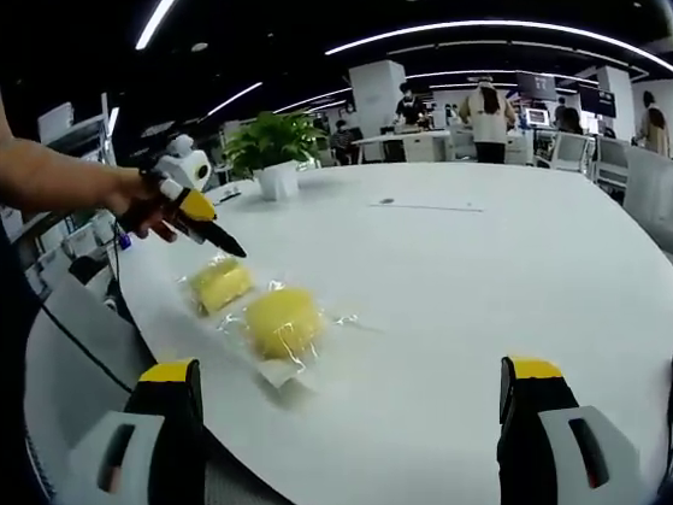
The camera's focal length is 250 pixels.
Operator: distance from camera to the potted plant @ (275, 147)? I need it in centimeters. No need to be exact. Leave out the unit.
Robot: 81
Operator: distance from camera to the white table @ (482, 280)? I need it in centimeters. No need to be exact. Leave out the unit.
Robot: 30
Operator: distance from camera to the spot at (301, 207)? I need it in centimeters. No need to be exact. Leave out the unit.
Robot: 80
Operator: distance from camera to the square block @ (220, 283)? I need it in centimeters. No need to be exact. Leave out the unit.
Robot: 36
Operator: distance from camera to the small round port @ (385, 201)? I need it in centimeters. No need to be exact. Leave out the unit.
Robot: 69
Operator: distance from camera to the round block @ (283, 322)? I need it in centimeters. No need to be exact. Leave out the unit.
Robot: 25
